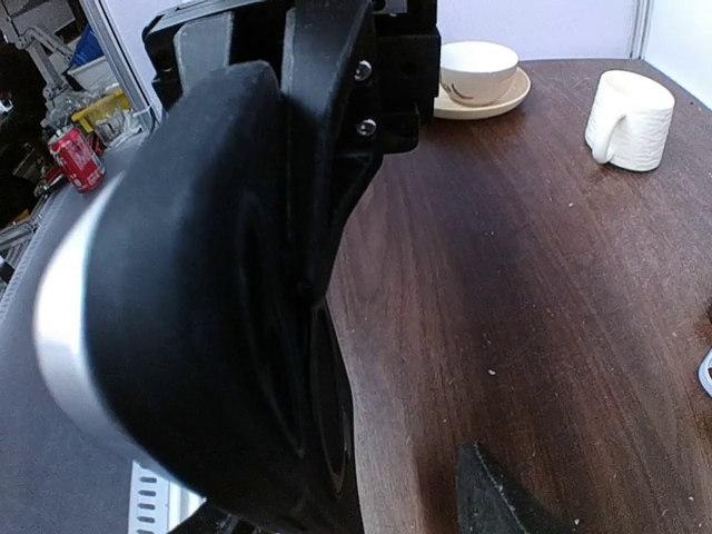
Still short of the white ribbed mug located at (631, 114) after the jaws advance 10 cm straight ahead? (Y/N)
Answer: Y
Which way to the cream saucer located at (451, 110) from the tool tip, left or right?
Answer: right
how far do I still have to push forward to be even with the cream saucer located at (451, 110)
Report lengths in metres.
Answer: about 0.403 m
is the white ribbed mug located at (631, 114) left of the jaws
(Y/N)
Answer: N
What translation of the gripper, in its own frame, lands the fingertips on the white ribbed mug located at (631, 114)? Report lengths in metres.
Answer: right: 0.276 m; up: 0.109 m; forward: 0.275 m
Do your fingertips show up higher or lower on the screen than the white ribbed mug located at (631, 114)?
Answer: lower
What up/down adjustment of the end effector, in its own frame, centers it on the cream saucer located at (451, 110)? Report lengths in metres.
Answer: up: 0.088 m
